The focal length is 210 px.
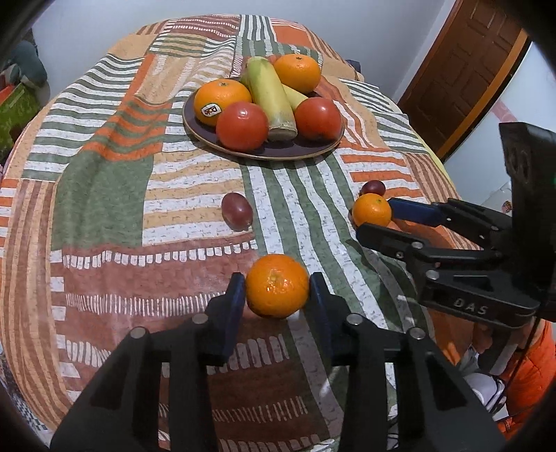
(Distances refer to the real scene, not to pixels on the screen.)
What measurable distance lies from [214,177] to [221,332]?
0.135 meters

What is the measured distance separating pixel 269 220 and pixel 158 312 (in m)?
0.103

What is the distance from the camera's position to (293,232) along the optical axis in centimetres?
15.9

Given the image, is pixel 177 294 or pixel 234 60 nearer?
pixel 177 294

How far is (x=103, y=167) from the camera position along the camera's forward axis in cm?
15.3

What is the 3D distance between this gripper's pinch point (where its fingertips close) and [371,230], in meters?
0.072

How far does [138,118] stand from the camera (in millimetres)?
199

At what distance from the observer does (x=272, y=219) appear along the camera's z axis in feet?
0.531

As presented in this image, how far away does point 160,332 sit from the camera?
6.8 cm

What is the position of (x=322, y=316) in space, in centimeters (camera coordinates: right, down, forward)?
(1.8, 3.9, 8.4)

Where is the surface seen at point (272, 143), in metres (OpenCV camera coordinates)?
(-0.006, -0.084, 0.210)

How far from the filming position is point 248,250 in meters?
0.146

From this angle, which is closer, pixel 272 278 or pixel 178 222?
pixel 272 278

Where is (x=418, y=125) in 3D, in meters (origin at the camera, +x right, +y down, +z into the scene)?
(1.363, -0.965, 1.603)

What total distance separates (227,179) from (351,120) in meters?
0.208

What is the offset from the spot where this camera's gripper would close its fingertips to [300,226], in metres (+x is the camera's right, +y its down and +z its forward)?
(0.016, -0.033, 0.033)

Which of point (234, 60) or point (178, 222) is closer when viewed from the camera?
point (178, 222)

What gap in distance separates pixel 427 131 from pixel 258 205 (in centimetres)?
213.2

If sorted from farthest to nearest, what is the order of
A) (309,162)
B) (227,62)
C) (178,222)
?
(227,62) → (309,162) → (178,222)

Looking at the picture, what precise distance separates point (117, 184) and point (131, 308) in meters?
0.113

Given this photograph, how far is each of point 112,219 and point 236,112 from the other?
13.6cm

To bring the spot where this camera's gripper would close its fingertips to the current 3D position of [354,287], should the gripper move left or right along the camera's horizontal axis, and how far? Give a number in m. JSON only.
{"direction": "right", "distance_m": 0.052}

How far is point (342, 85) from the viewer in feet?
1.087

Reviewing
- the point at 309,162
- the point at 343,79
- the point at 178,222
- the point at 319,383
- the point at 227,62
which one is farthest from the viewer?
the point at 343,79

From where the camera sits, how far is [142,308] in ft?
0.351

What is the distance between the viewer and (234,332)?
0.083 meters

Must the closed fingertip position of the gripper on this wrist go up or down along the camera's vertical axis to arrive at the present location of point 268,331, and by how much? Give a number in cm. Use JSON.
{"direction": "down", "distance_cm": 2.9}
